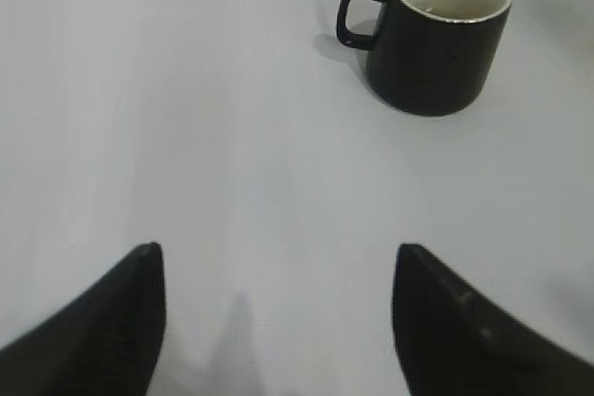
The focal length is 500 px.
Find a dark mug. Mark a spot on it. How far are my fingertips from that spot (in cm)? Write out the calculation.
Where the fingertips would meet: pixel (275, 277), depth ~ 12.0 cm
Dark mug: pixel (433, 45), depth ~ 32.2 cm
Ahead = object depth - fingertip depth = 32.2 - 12.0 = 20.2 cm
Right of the fingertips ~ 10.4 cm
Down from the fingertips ~ -9.4 cm
Total distance = sqrt(ahead**2 + right**2 + down**2) = sqrt(20.2**2 + 10.4**2 + (-9.4)**2) = 24.6 cm
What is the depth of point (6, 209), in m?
0.330
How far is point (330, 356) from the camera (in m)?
0.270
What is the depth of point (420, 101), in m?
0.360
